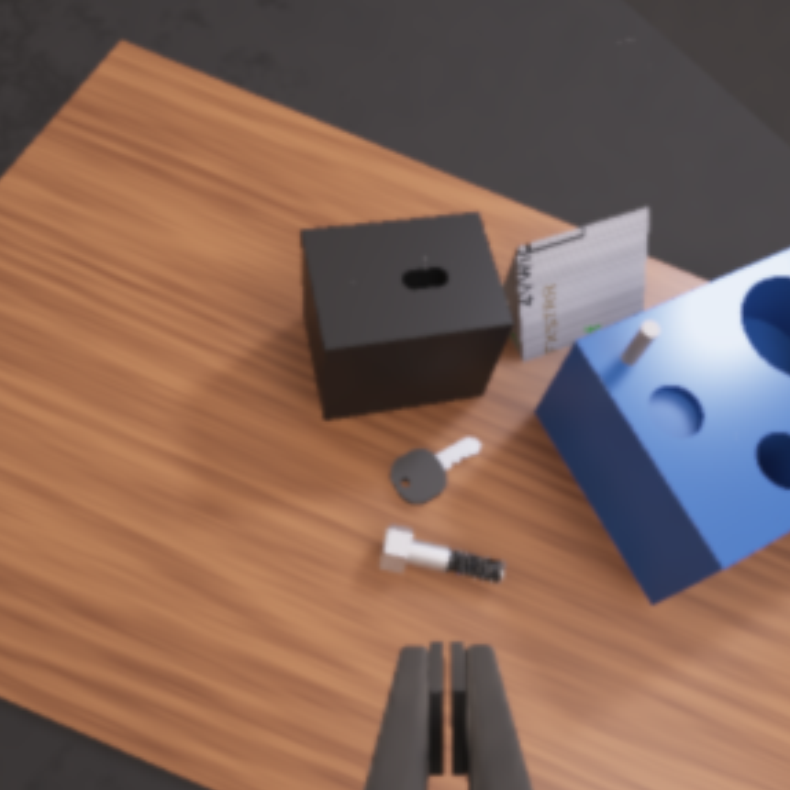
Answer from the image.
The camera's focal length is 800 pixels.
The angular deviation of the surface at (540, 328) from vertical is 33°.
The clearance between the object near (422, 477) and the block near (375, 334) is 1.9 cm.
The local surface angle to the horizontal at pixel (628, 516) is 90°.
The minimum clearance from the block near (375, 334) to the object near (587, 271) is 1.7 cm.
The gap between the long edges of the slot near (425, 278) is 0.9 cm.
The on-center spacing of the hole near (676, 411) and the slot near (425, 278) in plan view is 10.2 cm.
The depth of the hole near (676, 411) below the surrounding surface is 0.5 cm.
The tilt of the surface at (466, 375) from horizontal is 90°.
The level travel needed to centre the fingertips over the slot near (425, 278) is 15.1 cm.
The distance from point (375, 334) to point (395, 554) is 8.2 cm.
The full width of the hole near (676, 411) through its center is 2.1 cm.
